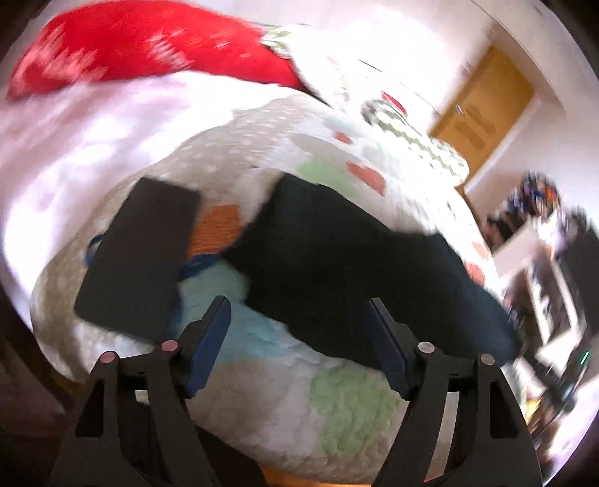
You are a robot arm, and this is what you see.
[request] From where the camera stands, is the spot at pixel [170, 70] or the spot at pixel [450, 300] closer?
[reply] spot at pixel [450, 300]
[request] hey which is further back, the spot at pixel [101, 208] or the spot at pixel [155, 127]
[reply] spot at pixel [155, 127]
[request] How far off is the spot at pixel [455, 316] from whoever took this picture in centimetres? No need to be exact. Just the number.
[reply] 24
